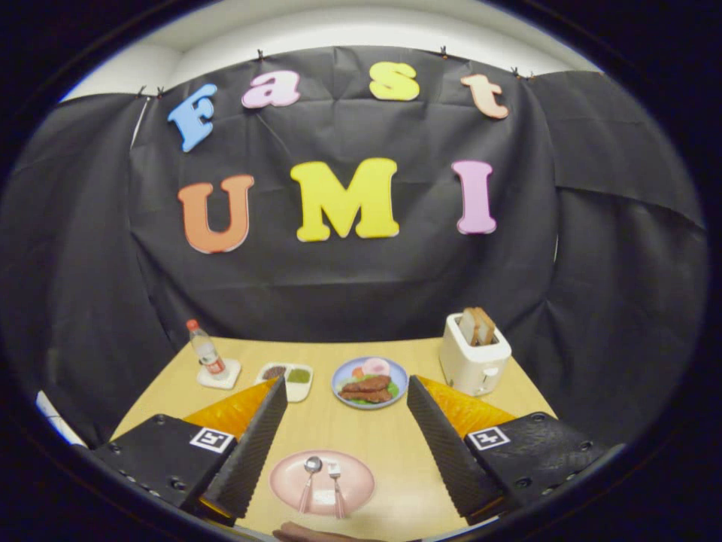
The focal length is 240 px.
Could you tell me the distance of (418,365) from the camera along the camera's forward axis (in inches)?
26.25

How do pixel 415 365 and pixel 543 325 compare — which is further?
pixel 543 325

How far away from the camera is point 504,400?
46.4cm

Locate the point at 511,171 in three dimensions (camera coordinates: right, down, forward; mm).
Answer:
(572, -432, 705)

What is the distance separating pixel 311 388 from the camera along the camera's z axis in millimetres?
582

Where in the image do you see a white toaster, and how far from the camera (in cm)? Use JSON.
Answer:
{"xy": [472, 360], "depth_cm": 45.9}

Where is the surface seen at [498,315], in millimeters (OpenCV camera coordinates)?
(589, 216, 902)

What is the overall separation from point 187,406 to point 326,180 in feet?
2.908

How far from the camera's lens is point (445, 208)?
0.753m

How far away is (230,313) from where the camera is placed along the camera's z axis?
2.772 feet

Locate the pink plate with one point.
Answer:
(357,493)

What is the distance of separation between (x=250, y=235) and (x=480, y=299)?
2.961 feet

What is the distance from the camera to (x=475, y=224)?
777mm

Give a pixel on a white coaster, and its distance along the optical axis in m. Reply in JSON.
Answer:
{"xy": [218, 376], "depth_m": 0.547}

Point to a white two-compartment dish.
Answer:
[288,376]

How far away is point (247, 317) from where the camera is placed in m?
0.853

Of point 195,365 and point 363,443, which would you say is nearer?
point 363,443

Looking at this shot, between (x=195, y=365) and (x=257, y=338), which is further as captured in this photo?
(x=257, y=338)

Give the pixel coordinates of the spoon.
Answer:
[310,482]

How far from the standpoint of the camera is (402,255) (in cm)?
80.1

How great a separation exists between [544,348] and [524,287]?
36.8cm

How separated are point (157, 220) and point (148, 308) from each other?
19.15 inches

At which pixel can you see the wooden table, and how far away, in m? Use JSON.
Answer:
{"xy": [391, 440], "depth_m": 0.399}
